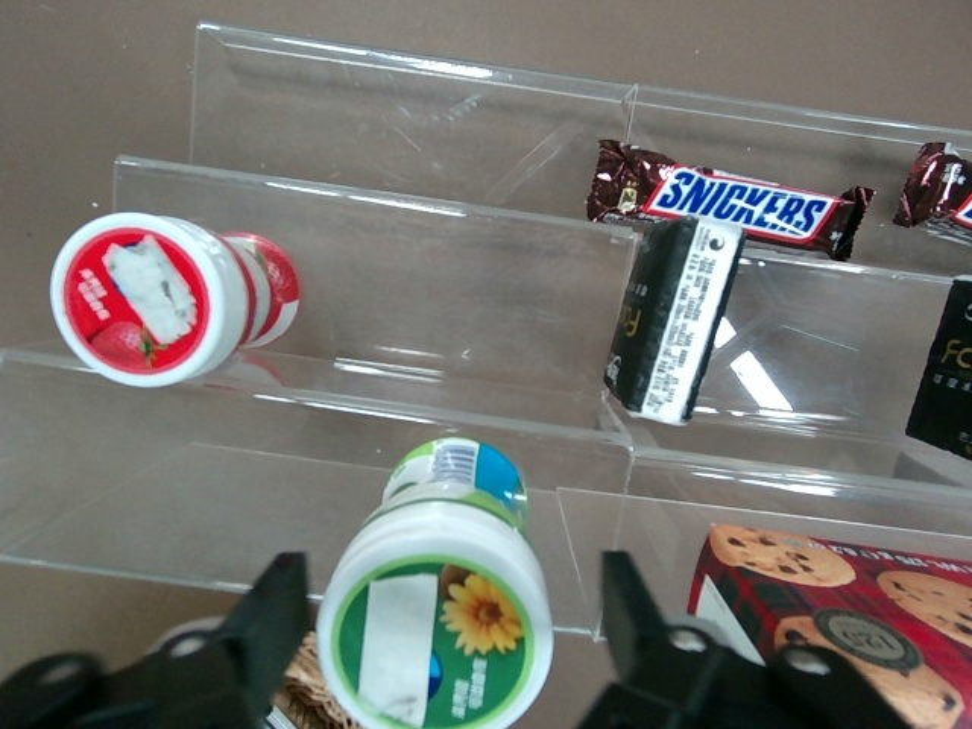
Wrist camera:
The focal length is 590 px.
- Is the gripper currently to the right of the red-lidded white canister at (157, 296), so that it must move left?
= yes
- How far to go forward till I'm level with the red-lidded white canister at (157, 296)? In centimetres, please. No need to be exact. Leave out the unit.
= 3
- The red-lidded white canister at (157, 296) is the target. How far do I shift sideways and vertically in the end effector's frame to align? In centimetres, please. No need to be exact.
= 9 to the left, 7 up
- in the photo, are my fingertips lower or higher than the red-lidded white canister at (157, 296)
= lower
